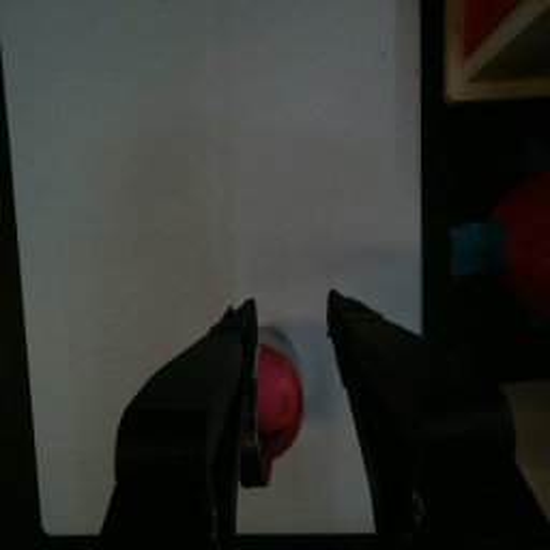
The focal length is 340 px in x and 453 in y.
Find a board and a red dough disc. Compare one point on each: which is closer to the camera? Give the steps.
Board: pixel (194, 194), depth ≈ 20.0 cm
Red dough disc: pixel (278, 400), depth ≈ 17.3 cm
Comparison: 17.3 < 20.0
Answer: red dough disc
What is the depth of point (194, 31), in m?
0.192
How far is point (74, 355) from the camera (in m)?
0.214
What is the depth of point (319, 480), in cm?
21.2
